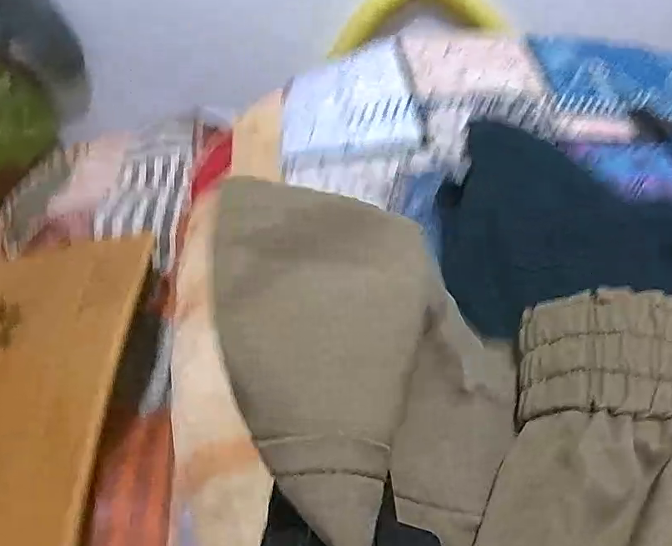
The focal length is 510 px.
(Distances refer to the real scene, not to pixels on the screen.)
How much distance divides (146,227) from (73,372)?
0.217m

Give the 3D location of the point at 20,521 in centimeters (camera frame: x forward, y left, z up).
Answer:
(27.0, 21.9, -15.8)

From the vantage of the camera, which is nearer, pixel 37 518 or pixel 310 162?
pixel 37 518

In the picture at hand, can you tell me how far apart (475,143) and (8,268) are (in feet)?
1.584

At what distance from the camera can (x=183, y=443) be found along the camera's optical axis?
11.61 inches

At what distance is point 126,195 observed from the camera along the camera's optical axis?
594 mm

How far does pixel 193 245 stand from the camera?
43.3cm

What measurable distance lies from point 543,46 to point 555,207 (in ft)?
1.129

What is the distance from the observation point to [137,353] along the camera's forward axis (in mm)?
403

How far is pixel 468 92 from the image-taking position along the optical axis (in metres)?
0.449

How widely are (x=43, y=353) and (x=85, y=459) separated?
12.2 cm

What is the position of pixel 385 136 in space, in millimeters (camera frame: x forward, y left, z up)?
(429, -41, 118)

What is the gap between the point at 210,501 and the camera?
0.258m

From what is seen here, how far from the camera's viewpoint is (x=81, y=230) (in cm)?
54.3

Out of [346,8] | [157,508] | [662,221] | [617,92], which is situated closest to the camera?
[662,221]

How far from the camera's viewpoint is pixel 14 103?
1.047 m

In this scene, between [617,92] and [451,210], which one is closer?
[451,210]

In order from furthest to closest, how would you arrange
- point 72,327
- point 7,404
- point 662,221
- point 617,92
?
point 617,92, point 72,327, point 7,404, point 662,221

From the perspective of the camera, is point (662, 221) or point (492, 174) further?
point (662, 221)

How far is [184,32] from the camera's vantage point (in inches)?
45.08

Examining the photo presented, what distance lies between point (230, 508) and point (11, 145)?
1.163 meters

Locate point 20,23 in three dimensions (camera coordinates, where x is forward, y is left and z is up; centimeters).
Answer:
(95.0, 74.4, 63.1)

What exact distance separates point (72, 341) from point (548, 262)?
0.362 metres
